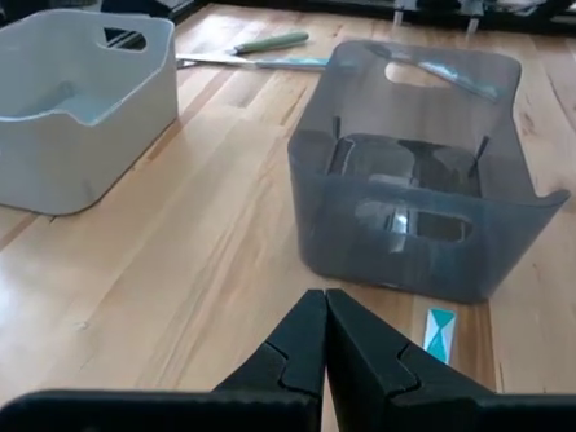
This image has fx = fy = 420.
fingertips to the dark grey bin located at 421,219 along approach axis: 0.10 metres
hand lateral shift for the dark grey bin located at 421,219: 0.06 metres to the right
